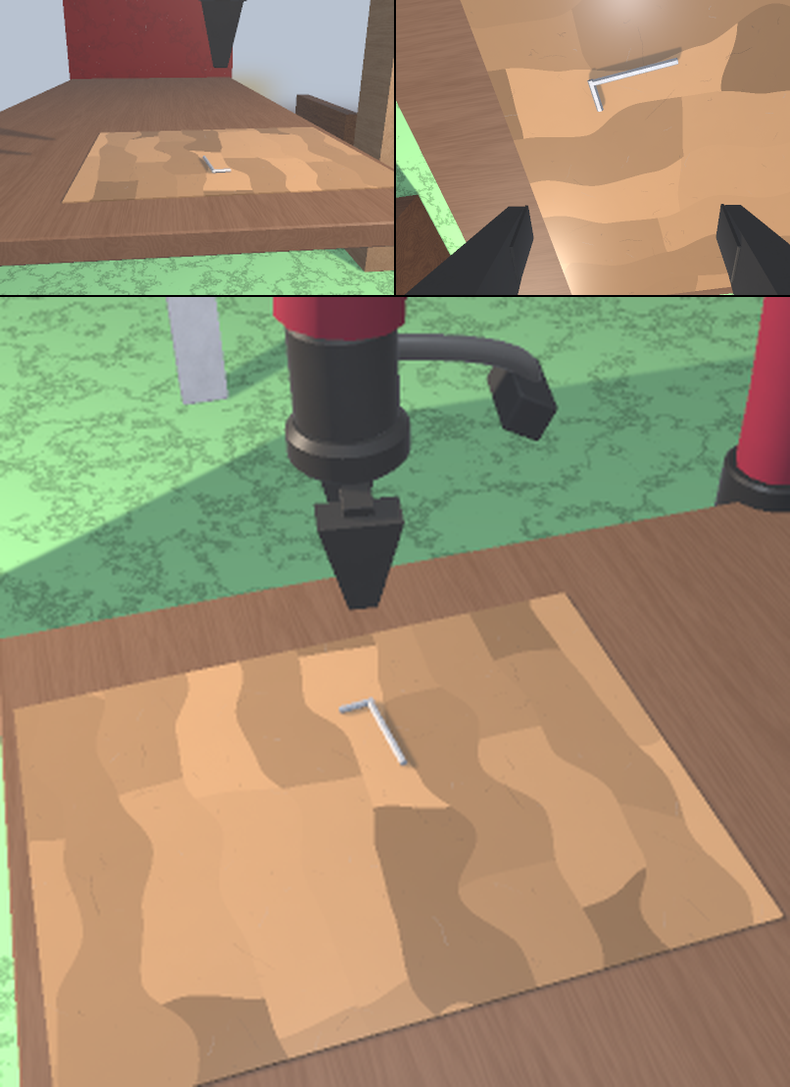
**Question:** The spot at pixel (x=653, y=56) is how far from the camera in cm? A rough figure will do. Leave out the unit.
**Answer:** 24

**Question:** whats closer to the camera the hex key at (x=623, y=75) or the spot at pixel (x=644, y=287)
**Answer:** hex key at (x=623, y=75)

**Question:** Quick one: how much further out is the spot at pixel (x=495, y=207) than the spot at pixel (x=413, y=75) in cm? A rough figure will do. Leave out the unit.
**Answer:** 6

